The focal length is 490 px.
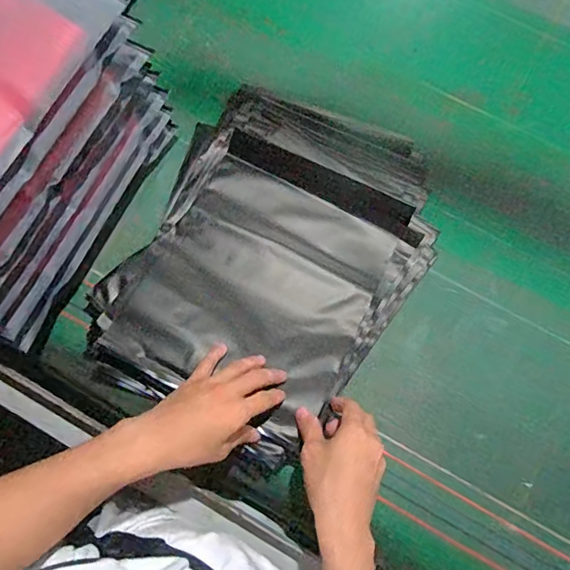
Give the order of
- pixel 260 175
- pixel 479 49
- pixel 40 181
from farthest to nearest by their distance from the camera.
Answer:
pixel 479 49
pixel 260 175
pixel 40 181

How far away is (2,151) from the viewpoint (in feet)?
1.466

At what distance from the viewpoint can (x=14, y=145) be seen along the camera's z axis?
451 millimetres

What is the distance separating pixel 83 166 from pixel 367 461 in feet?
1.421

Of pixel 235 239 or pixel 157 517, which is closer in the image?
pixel 157 517

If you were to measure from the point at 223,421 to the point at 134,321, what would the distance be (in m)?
0.182

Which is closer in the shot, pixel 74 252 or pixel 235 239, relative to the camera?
pixel 74 252

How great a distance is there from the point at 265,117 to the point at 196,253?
0.233m

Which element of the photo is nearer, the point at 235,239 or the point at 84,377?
the point at 84,377

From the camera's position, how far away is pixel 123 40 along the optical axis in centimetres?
50.4

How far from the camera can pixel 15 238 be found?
1.587 feet

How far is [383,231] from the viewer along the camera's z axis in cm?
63.4

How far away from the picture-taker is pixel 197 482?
1.807 ft

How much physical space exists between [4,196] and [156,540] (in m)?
0.354

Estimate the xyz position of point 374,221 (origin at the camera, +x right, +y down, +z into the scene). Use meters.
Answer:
(0.118, -0.083, 0.641)

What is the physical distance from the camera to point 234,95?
27.78 inches

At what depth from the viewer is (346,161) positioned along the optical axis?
67.7cm

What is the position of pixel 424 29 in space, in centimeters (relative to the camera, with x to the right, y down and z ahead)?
(25.8, -47.2, 89.7)

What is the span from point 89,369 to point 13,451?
10.7 cm

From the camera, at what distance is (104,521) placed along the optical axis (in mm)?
526

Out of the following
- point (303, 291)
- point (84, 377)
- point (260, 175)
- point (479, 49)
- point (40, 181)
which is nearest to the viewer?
point (40, 181)

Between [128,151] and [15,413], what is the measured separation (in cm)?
32.4

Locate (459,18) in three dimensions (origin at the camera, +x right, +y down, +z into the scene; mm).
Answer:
(325, -496, 904)
